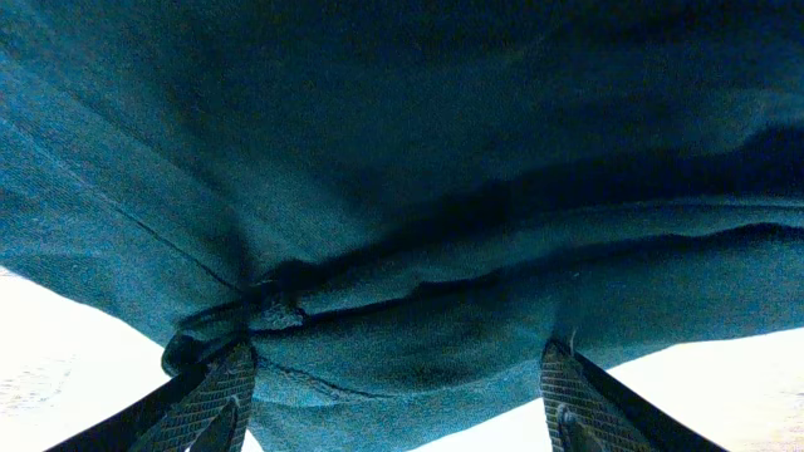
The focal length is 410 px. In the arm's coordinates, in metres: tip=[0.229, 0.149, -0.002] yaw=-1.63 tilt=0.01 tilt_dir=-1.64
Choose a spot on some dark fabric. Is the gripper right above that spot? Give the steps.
Dark fabric: at (484, 176)
Spot straight below the gripper: (397, 353)
Gap right in the picture ~ 0.017 m
Gap up in the picture ~ 0.045 m
Picture right, in the arm's axes = (cos(yaw), sin(yaw)) = (cos(-1.63), sin(-1.63)) = (-0.059, -0.998)
Picture up, in the arm's axes = (-sin(yaw), cos(yaw)) = (0.998, -0.059)
Move = gap right * picture right + gap up * picture up = 0.017 * (-0.059, -0.998) + 0.045 * (0.998, -0.059) = (0.044, -0.020) m
Target = tip + move = (0.229, 0.149) + (0.044, -0.020) = (0.273, 0.129) m
Length of the move = sqrt(0.044**2 + (-0.020)**2) = 0.048 m
Lined up (within 0.02 m)? 0.048 >= 0.02, so no
